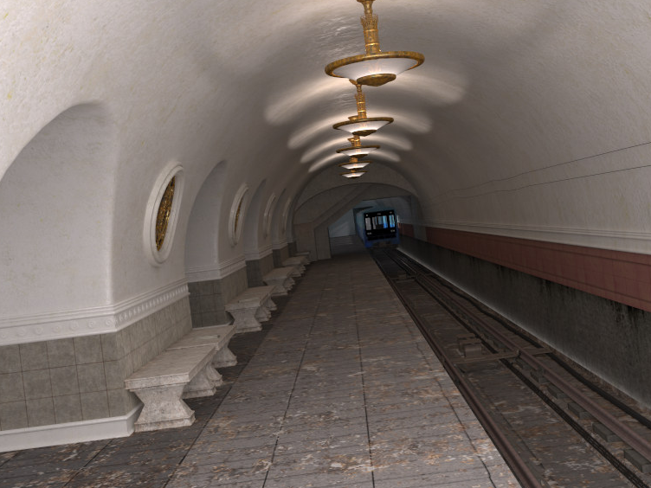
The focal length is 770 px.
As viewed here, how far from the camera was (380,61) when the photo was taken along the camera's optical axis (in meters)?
7.25

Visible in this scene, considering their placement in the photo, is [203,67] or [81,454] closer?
[81,454]

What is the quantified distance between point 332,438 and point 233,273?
8.68 meters

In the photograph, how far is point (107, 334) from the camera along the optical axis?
23.9ft

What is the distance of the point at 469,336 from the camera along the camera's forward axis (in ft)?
48.9

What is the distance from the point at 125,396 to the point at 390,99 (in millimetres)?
9060

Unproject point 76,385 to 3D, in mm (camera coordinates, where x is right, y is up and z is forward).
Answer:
(-2300, -1307, 7313)

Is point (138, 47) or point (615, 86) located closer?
point (138, 47)

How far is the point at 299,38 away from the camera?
8784 mm

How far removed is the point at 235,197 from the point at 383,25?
6.07 m

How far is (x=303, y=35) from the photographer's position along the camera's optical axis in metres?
8.69

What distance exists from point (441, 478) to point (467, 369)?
8.65 meters

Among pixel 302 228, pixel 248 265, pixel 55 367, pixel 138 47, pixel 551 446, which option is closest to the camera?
pixel 138 47

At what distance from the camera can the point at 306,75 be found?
11.0 meters

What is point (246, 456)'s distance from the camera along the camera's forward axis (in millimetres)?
6169

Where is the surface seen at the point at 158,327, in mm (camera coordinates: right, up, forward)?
(-1880, -942, 8856)

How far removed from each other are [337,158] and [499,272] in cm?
1191

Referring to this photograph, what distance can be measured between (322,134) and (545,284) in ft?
24.8

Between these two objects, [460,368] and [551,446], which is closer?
[551,446]

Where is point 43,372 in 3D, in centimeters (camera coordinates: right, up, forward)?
(-260, -119, 732)

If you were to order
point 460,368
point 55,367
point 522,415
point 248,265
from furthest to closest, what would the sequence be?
point 248,265, point 460,368, point 522,415, point 55,367

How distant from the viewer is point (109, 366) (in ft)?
23.9

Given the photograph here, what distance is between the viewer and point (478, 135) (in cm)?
1430
